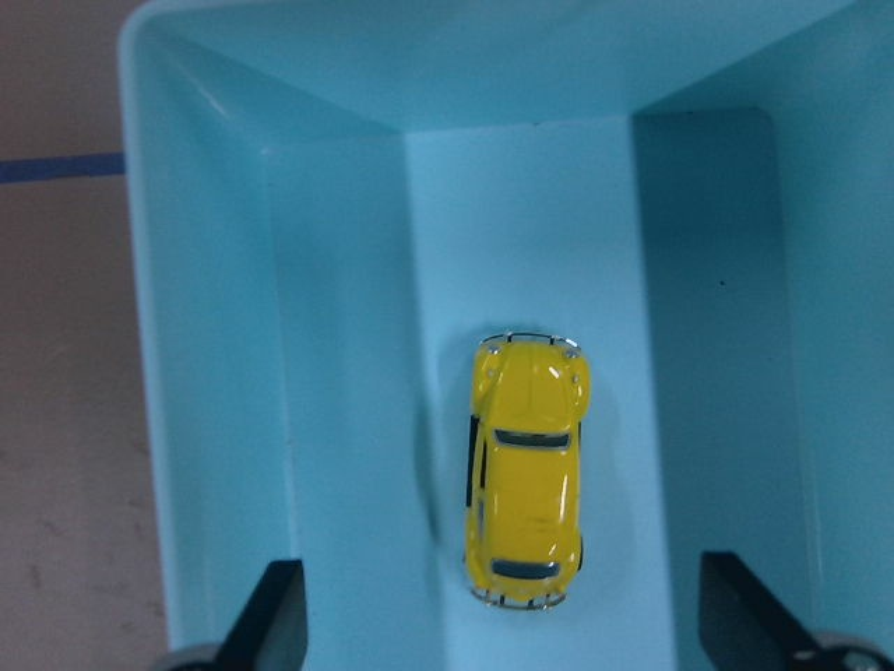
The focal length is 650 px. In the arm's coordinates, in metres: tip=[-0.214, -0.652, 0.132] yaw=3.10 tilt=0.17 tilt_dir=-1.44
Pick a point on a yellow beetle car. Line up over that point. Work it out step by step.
Yellow beetle car: pixel (528, 376)
Spot straight below the gripper: (490, 505)
Offset right in the picture ≈ 0.017 m
Offset up in the picture ≈ 0.050 m
Picture right, in the arm's axes = (cos(yaw), sin(yaw)) = (cos(3.10), sin(3.10)) = (-0.999, 0.042)
Picture up, in the arm's axes = (-sin(yaw), cos(yaw)) = (-0.042, -0.999)
Move = offset right × picture right + offset up × picture up = 0.017 × (-0.999, 0.042) + 0.050 × (-0.042, -0.999) = (-0.019, -0.049) m
New position = tip + move = (-0.214, -0.652) + (-0.019, -0.049) = (-0.233, -0.701) m
Length of the move = √((-0.019)² + (-0.049)²) = 0.053 m
Lined up to begin with (within 0.02 m)? 0.053 ≥ 0.02, so no
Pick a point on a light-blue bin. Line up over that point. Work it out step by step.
Light-blue bin: pixel (389, 182)
Spot straight below the gripper: (490, 505)
Offset right in the picture ≈ -0.041 m
Offset up in the picture ≈ 0.135 m
Picture right, in the arm's axes = (cos(yaw), sin(yaw)) = (cos(3.10), sin(3.10)) = (-0.999, 0.042)
Picture up, in the arm's axes = (-sin(yaw), cos(yaw)) = (-0.042, -0.999)
Move = offset right × picture right + offset up × picture up = -0.041 × (-0.999, 0.042) + 0.135 × (-0.042, -0.999) = (0.035, -0.137) m
New position = tip + move = (-0.214, -0.652) + (0.035, -0.137) = (-0.179, -0.789) m
Length of the move = √(0.035² + (-0.137)²) = 0.141 m
Lined up to begin with (within 0.02 m)? 0.141 ≥ 0.02, so no
